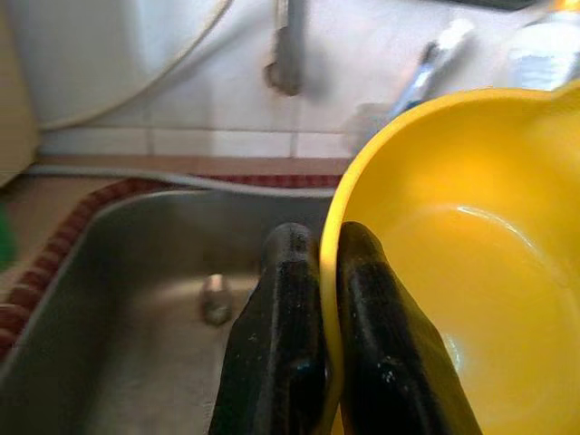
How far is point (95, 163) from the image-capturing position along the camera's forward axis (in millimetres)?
435

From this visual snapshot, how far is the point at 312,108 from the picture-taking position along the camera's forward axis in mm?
486

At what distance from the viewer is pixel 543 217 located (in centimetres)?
13.5

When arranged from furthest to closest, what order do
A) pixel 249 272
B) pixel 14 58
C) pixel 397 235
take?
pixel 249 272
pixel 14 58
pixel 397 235

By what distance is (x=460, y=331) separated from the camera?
0.134 meters

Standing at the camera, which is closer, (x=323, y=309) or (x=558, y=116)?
(x=323, y=309)

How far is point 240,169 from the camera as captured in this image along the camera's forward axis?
1.535 feet

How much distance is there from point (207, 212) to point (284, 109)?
168 mm

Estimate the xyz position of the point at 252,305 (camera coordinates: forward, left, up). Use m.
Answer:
(0.069, 0.008, -0.017)

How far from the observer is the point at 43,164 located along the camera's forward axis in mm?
406

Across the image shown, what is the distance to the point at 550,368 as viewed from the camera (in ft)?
0.428

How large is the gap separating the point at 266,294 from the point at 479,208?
10.8cm

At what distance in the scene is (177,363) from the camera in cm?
39.4

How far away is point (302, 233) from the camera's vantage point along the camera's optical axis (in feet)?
0.278

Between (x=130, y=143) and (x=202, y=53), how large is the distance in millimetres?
145

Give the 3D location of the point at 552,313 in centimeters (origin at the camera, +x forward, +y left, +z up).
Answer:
(13.5, -9.6, -3.6)

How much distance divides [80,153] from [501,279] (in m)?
0.480

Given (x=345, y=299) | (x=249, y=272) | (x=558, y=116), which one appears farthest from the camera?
(x=249, y=272)

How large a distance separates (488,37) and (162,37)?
16.22 inches

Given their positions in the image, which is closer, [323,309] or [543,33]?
[323,309]

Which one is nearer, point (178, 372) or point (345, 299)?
point (345, 299)

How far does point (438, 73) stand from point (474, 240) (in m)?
0.423

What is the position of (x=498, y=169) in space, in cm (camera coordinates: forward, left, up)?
(13.0, -7.3, 1.6)
